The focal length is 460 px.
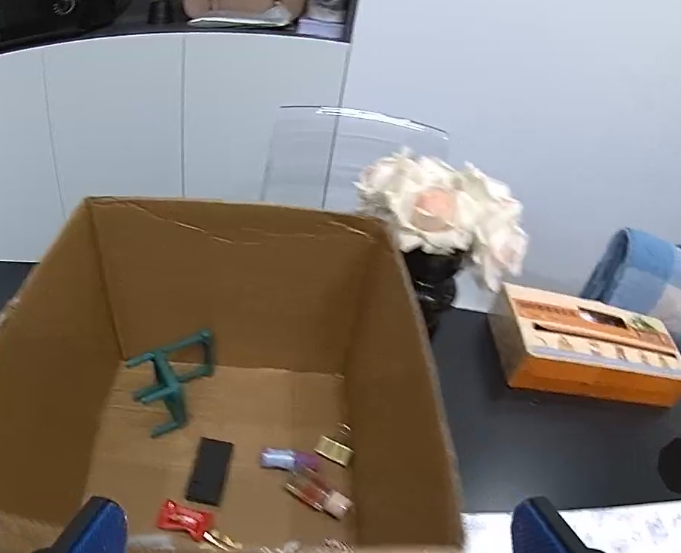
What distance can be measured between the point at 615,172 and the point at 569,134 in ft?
0.713

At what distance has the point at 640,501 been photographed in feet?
1.400

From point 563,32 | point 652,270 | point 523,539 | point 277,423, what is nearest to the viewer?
point 523,539

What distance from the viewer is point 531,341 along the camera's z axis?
1.715ft

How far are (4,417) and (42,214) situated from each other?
1.297 m

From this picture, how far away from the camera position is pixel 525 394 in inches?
21.22

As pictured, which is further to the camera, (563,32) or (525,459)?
(563,32)

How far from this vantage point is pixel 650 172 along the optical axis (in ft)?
3.998

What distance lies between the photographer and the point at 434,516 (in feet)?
0.675

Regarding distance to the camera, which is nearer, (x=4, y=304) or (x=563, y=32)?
(x=4, y=304)

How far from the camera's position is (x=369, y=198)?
47.4 centimetres

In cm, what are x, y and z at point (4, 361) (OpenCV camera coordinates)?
(-20.5, 4.2, 22.3)

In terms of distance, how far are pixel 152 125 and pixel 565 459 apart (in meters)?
1.188

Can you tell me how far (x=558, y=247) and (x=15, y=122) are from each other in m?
1.718

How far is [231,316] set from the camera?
438 millimetres

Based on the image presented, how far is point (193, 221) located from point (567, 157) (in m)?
1.195

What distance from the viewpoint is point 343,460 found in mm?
401

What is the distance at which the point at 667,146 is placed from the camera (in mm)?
1159

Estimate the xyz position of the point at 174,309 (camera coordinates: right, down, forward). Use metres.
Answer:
(-0.160, 0.028, 0.425)

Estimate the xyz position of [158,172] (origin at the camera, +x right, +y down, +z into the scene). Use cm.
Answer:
(-50.2, -31.1, 120.8)

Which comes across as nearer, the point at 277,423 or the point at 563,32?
the point at 277,423

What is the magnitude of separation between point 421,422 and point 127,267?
0.295 metres

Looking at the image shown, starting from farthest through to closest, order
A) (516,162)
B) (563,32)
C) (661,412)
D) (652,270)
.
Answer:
(516,162) > (563,32) > (652,270) > (661,412)
